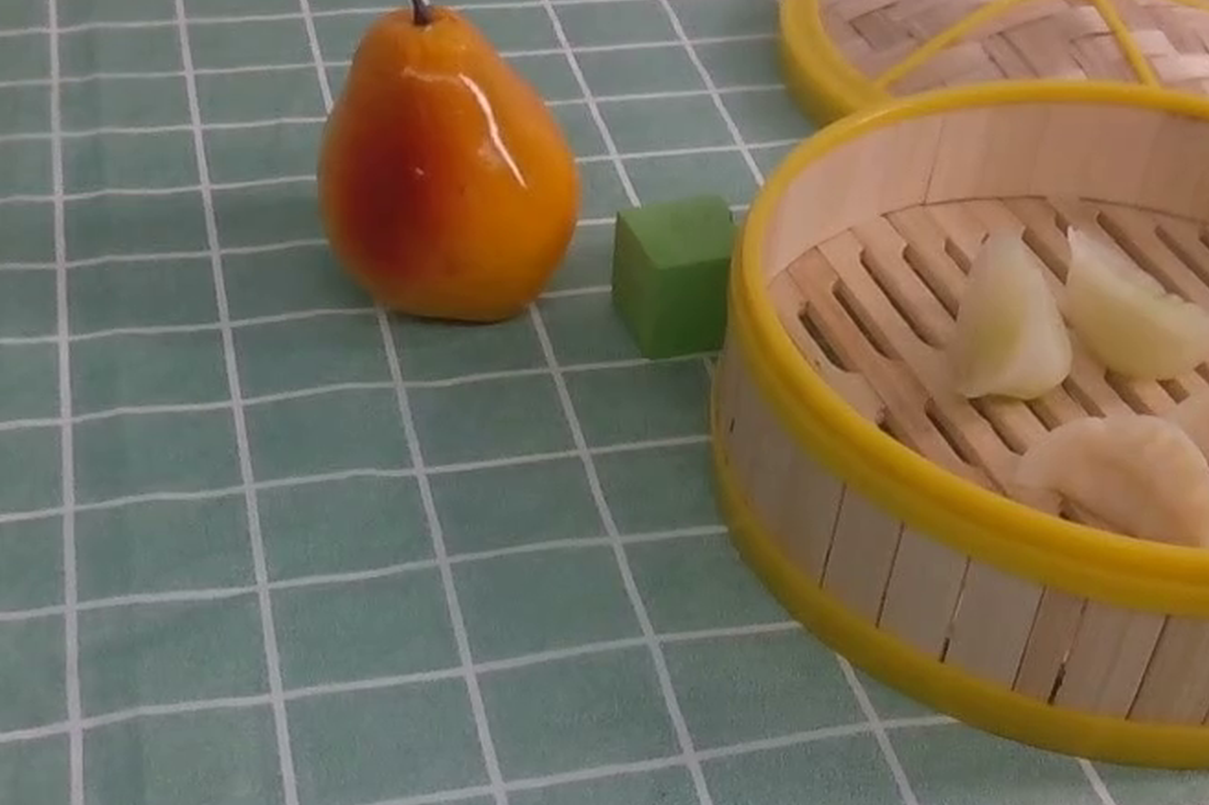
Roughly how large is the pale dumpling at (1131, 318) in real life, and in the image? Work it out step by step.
Physical size ≈ 4.5 cm
Edges: (1066, 280), (1202, 361)
Size in pixels = √((1202 - 1066)² + (361 - 280)²) = 158 px
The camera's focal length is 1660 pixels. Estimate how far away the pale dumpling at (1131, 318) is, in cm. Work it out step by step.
Depth = focal length × physical size / size in pixels = 1660 × 4.5 / 158 = 47.3 cm
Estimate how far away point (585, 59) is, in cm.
65.9
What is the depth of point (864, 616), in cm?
42.4
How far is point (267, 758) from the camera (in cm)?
40.4
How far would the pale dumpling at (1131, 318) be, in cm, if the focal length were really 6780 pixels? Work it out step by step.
Depth = focal length × physical size / size in pixels = 6780 × 4.5 / 158 = 193.1 cm
